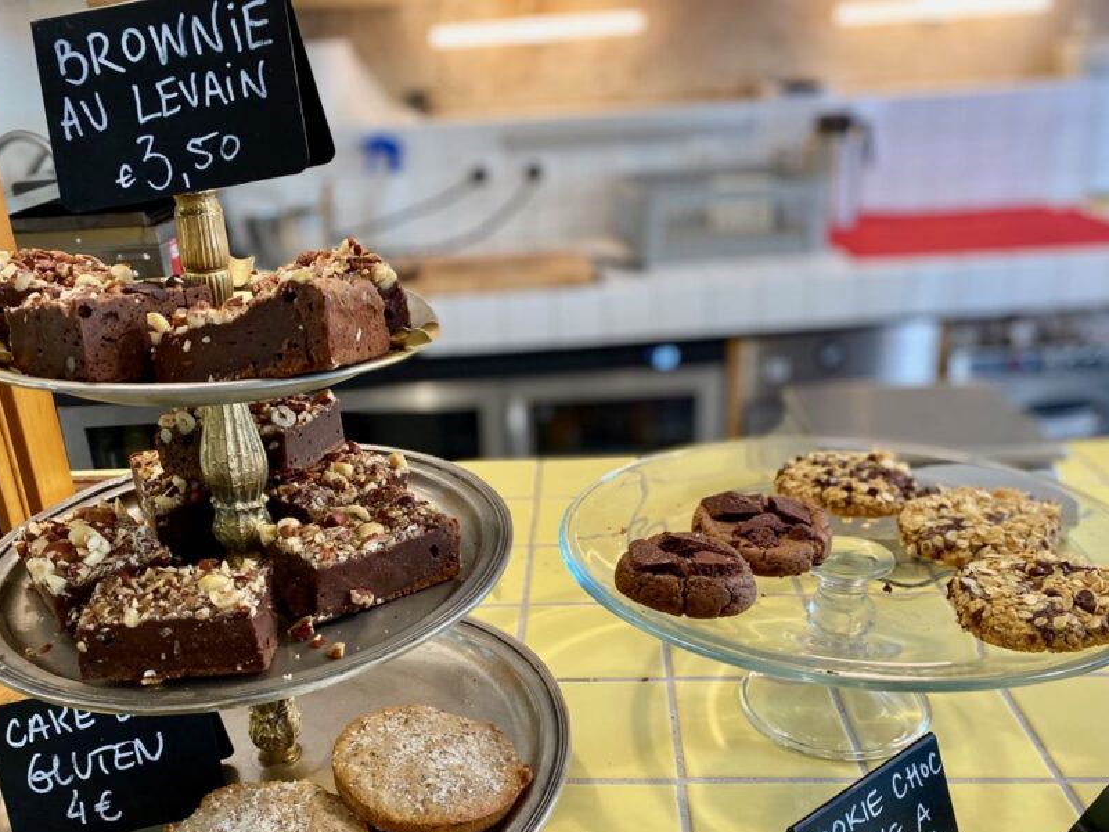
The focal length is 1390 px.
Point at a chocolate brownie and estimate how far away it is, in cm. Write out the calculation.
Pixel: (278, 326)
Opposite edges: (154, 353), (384, 303)
Size in the image = sqrt((384 - 154)^2 + (353 - 303)^2) = 235 px
Real size: about 9.6 cm
Distance = focal length * real size / size in the image = 1390 * 9.6 / 235 = 56.8 cm
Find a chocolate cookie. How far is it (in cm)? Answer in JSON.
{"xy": [1046, 602], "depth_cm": 69.5}
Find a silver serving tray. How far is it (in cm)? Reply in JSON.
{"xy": [292, 672], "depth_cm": 60.2}
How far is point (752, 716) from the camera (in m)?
0.753
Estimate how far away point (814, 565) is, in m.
0.774
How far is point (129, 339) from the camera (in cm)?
57.5
